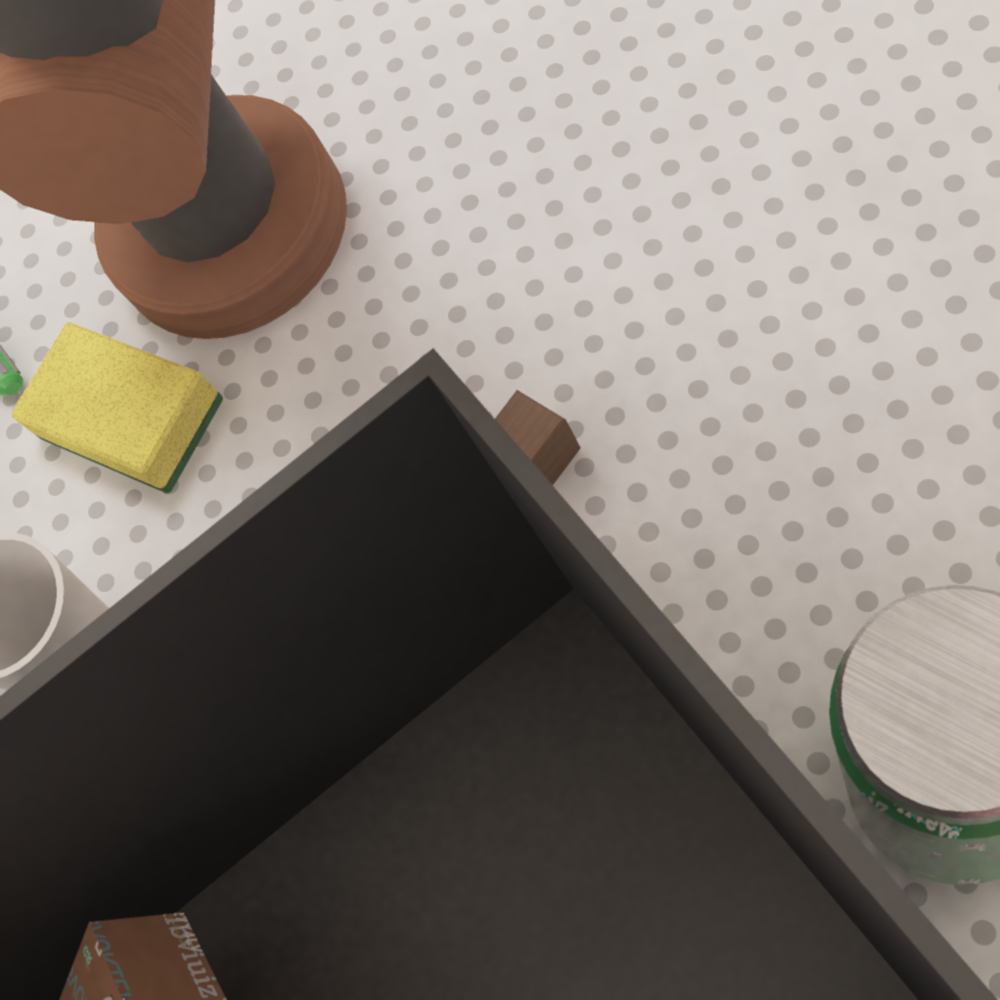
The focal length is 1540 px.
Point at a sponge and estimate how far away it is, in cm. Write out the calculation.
Pixel: (118, 406)
Opposite edges: (37, 370), (199, 440)
Span in pixels = sqrt((199 - 37)**2 + (440 - 370)**2) = 176 px
True span ~ 9.0 cm
Distance = focal length * true span / span in pixels = 1540 * 9.0 / 176 = 78.8 cm
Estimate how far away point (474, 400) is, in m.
0.482
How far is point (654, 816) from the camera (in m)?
0.638
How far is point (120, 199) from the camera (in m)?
0.685
